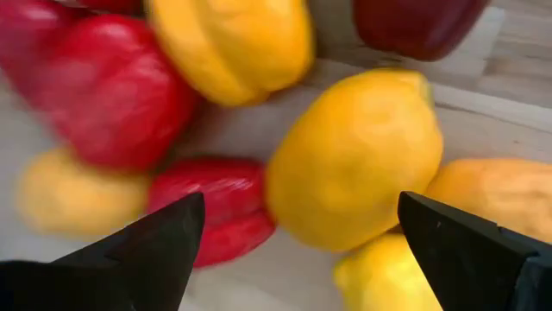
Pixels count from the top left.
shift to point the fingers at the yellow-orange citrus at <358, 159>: right 20 millimetres, up 15 millimetres
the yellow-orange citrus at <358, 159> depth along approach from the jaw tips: 8 millimetres
